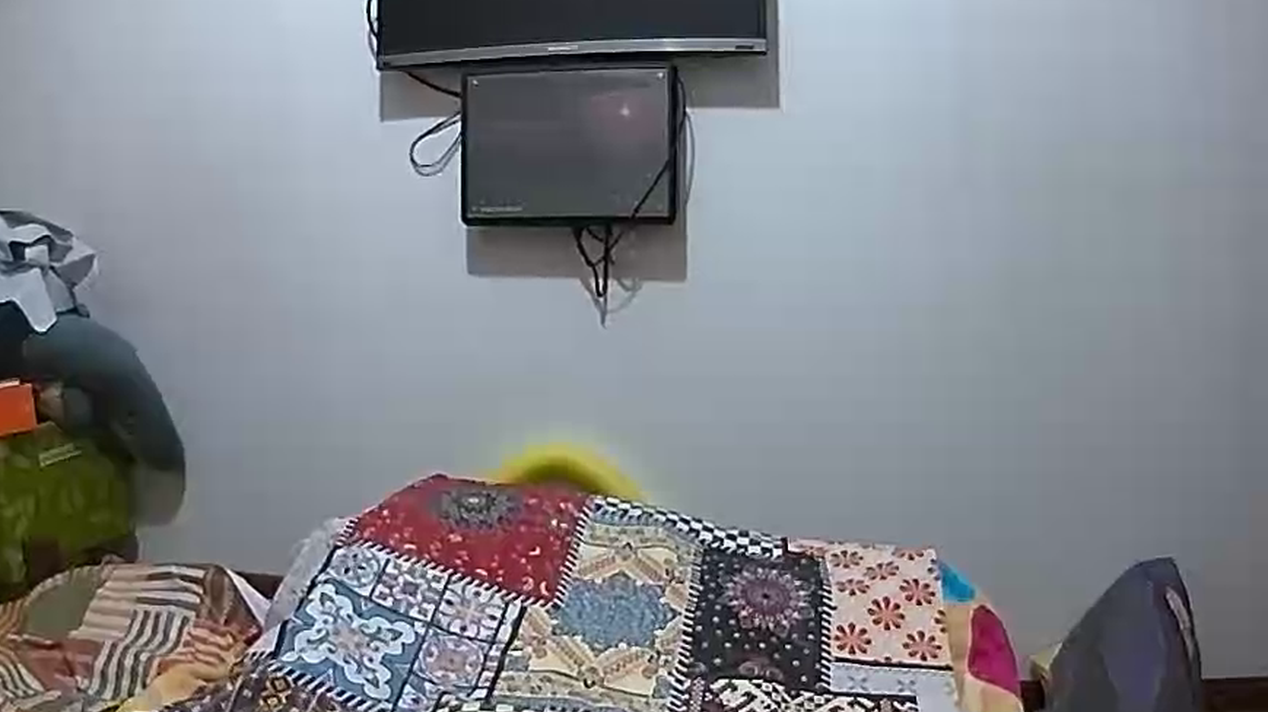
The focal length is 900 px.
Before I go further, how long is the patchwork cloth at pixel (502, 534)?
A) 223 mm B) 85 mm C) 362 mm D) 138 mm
A) 223 mm
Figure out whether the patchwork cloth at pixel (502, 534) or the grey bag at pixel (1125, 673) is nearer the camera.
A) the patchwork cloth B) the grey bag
A) the patchwork cloth
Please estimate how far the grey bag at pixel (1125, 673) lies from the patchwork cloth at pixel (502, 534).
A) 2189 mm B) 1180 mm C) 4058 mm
B) 1180 mm
